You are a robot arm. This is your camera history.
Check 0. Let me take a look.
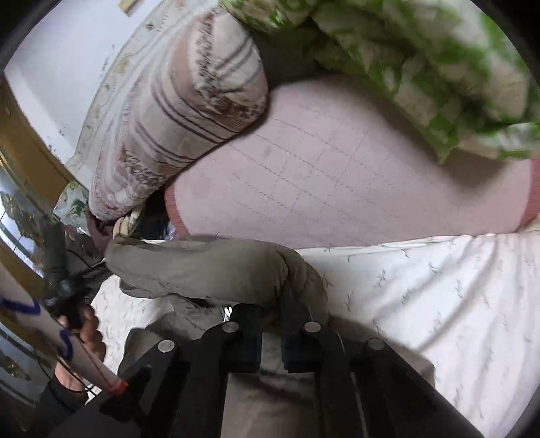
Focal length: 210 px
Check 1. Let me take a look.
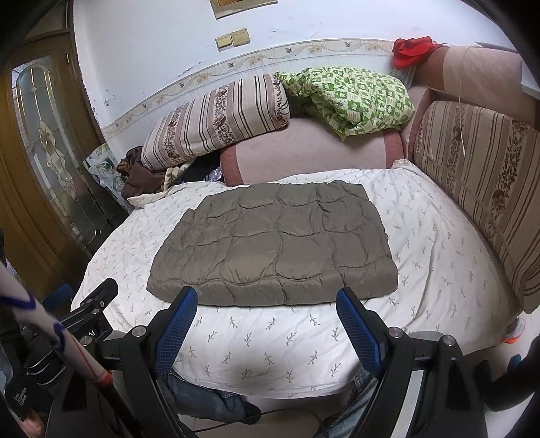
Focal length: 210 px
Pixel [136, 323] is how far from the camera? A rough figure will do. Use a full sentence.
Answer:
Pixel [136, 323] is at a depth of 41 centimeters.
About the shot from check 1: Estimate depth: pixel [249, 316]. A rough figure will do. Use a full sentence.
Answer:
The camera sees pixel [249, 316] at a depth of 38 centimeters.
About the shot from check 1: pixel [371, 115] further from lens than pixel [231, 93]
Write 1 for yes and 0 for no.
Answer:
0
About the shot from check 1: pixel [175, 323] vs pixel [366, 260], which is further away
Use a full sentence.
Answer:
Comparing how far pixel [175, 323] and pixel [366, 260] are from the camera, the farther is pixel [366, 260].
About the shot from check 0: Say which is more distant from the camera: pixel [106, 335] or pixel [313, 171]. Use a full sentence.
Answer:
Of pixel [106, 335] and pixel [313, 171], the more distant from the viewpoint is pixel [106, 335].
